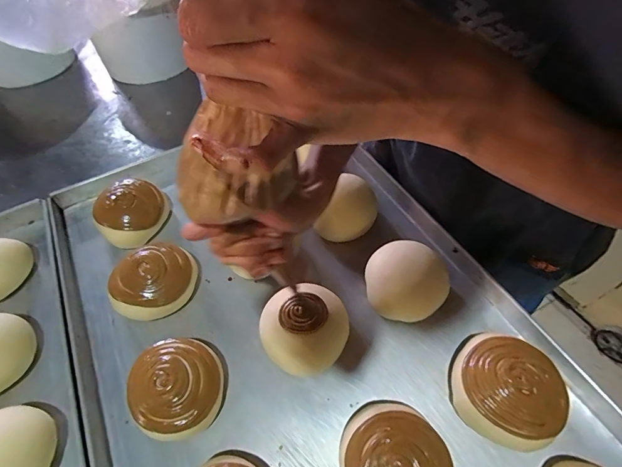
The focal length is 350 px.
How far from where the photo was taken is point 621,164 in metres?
0.229

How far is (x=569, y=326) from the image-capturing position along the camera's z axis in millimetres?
1246

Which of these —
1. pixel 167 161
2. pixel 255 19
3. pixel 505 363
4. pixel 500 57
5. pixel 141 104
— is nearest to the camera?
pixel 255 19

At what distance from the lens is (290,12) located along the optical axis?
0.139 m

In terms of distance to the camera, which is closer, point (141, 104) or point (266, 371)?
point (266, 371)

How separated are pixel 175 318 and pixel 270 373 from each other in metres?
0.134

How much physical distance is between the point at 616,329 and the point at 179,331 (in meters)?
1.322

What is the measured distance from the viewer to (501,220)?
1.400 ft

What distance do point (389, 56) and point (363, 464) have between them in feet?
0.998

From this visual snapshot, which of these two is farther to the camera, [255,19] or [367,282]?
[367,282]

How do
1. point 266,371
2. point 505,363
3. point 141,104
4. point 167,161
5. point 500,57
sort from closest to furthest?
point 500,57
point 505,363
point 266,371
point 167,161
point 141,104

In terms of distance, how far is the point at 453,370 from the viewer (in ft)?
1.221

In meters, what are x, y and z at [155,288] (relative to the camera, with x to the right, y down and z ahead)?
(-0.177, 0.062, 0.383)

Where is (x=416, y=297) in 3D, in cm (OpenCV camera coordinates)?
(11.0, 6.8, 38.8)

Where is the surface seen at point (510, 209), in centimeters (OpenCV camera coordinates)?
(21.8, -2.7, 41.1)

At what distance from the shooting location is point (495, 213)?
16.78 inches

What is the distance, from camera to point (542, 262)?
0.431 m

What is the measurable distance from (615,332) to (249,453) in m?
1.285

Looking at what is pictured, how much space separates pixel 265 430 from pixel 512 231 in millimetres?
349

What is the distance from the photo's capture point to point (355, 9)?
143 mm

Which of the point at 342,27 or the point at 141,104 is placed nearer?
the point at 342,27

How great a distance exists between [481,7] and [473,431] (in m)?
0.353

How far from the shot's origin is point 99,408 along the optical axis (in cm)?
34.7
